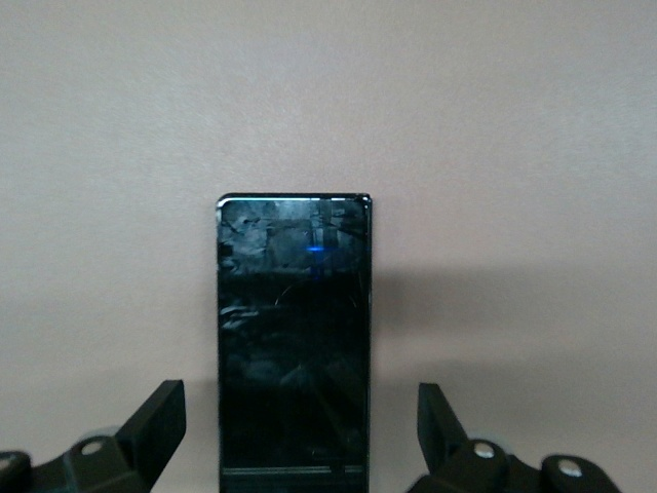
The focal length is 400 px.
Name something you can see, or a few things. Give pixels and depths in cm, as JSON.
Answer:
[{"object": "phone", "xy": [294, 339], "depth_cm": 18.2}]

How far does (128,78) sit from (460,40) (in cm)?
15.7

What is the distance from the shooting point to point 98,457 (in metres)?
0.102

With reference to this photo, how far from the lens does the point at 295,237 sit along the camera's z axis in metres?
0.179

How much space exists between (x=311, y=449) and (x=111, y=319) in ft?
0.374

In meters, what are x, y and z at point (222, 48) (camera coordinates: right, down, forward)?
(-0.051, -0.093, 0.185)

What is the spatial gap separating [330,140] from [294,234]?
49 mm

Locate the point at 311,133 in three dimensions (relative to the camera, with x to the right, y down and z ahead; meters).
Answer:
(-0.009, -0.054, 0.188)

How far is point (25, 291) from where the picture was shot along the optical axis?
188 millimetres

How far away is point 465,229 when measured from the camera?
0.193 m

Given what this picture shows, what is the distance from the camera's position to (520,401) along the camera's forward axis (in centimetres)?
19.8

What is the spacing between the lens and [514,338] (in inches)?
7.73

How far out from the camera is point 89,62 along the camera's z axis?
0.183 m

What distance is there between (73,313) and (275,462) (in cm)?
12.0

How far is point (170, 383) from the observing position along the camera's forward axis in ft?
0.468
